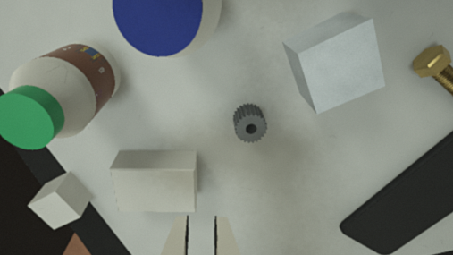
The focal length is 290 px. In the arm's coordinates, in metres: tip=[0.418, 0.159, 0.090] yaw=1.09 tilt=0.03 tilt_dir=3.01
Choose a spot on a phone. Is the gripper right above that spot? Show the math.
Phone: at (423, 191)
Where the gripper would land: (204, 138)
Error right in the picture ≈ 0.200 m
Error up in the picture ≈ -0.046 m
Picture right, in the arm's axes = (cos(yaw), sin(yaw)) = (cos(1.09), sin(1.09)) = (0.462, 0.887)
Picture up, in the arm's axes = (-sin(yaw), cos(yaw)) = (-0.887, 0.462)
Move = error right * picture right + error up * picture up = 0.200 * (0.462, 0.887) + (-0.046) * (-0.887, 0.462) = (0.133, 0.156) m
New position = tip + move = (0.418, 0.159) + (0.133, 0.156) = (0.551, 0.315) m
Length of the move = sqrt(0.133^2 + 0.156^2) = 0.205 m
Lined up (within 0.02 m)? 0.205 >= 0.02, so no
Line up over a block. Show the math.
Block: at (155, 181)
Where the gripper would land: (204, 138)
Error right in the picture ≈ -0.039 m
Error up in the picture ≈ -0.024 m
Picture right, in the arm's axes = (cos(yaw), sin(yaw)) = (cos(1.09), sin(1.09)) = (0.462, 0.887)
Picture up, in the arm's axes = (-sin(yaw), cos(yaw)) = (-0.887, 0.462)
Move = error right * picture right + error up * picture up = -0.039 * (0.462, 0.887) + (-0.024) * (-0.887, 0.462) = (0.003, -0.046) m
New position = tip + move = (0.418, 0.159) + (0.003, -0.046) = (0.421, 0.113) m
Length of the move = sqrt(0.003^2 + (-0.046)^2) = 0.046 m
Lined up before the move (within 0.02 m)? 0.046 >= 0.02, so no
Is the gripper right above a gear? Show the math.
Gear: at (249, 117)
Where the gripper would land: (204, 138)
Error right in the picture ≈ 0.033 m
Error up in the picture ≈ 0.030 m
Picture right, in the arm's axes = (cos(yaw), sin(yaw)) = (cos(1.09), sin(1.09)) = (0.462, 0.887)
Picture up, in the arm's axes = (-sin(yaw), cos(yaw)) = (-0.887, 0.462)
Move = error right * picture right + error up * picture up = 0.033 * (0.462, 0.887) + 0.030 * (-0.887, 0.462) = (-0.011, 0.043) m
New position = tip + move = (0.418, 0.159) + (-0.011, 0.043) = (0.407, 0.202) m
Length of the move = sqrt((-0.011)^2 + 0.043^2) = 0.044 m
Lined up (within 0.02 m)? 0.044 >= 0.02, so no
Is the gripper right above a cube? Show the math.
Cube: at (61, 200)
Where the gripper would land: (204, 138)
Error right in the picture ≈ -0.122 m
Error up in the picture ≈ -0.047 m
Picture right, in the arm's axes = (cos(yaw), sin(yaw)) = (cos(1.09), sin(1.09)) = (0.462, 0.887)
Picture up, in the arm's axes = (-sin(yaw), cos(yaw)) = (-0.887, 0.462)
Move = error right * picture right + error up * picture up = -0.122 * (0.462, 0.887) + (-0.047) * (-0.887, 0.462) = (-0.015, -0.130) m
New position = tip + move = (0.418, 0.159) + (-0.015, -0.130) = (0.403, 0.029) m
Length of the move = sqrt((-0.015)^2 + (-0.130)^2) = 0.131 m
Lined up (within 0.02 m)? 0.131 >= 0.02, so no
